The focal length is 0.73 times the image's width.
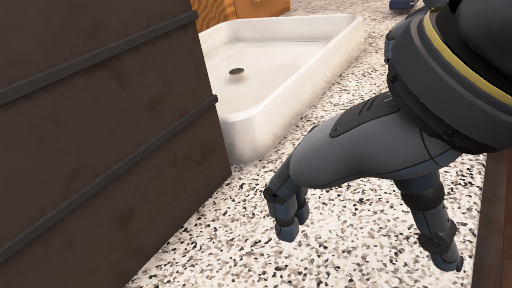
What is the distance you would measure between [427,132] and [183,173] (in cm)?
40.6

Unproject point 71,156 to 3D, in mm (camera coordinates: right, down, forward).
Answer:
(-181, 12, 370)

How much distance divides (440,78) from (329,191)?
1.381ft

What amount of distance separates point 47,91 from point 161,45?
0.151 metres

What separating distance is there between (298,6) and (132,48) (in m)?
1.443

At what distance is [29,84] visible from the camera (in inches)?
12.77

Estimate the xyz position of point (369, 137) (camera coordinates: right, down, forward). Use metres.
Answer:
(0.050, -0.003, 0.165)

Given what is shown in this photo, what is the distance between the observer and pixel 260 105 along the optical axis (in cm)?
61.9

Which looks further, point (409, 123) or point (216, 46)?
point (216, 46)

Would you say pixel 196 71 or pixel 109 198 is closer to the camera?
pixel 109 198

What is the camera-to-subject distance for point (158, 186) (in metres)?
0.477

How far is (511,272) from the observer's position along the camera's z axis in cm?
133.2

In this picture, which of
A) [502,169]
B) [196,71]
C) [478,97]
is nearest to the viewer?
[478,97]

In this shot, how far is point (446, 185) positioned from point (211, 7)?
1039 mm

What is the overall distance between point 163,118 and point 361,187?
288 millimetres

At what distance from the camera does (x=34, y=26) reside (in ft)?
1.069

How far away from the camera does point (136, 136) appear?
0.437 meters

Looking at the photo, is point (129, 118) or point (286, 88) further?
point (286, 88)

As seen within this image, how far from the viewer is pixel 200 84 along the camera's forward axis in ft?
1.713

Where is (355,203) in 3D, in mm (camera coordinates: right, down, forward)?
(134, 80, 509)

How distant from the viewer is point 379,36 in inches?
44.46

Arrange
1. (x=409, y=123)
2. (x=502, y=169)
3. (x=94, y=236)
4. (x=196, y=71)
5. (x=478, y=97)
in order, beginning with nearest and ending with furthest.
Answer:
(x=478, y=97)
(x=409, y=123)
(x=94, y=236)
(x=196, y=71)
(x=502, y=169)

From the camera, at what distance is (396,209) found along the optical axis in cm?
48.6
